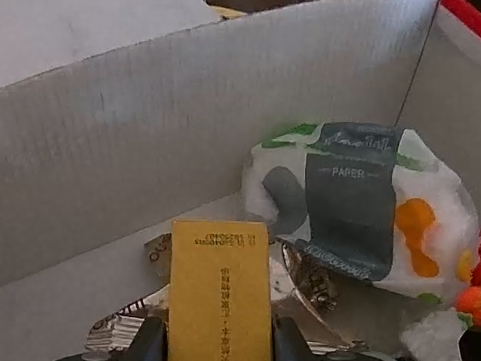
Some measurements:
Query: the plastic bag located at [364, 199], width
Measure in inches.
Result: 2.7in
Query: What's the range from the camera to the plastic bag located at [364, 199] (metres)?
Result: 0.231m from the camera.
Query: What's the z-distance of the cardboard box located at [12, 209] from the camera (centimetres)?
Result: Around 22.2cm.
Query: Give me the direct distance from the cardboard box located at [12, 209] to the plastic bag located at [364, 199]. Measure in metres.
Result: Approximately 0.151m.
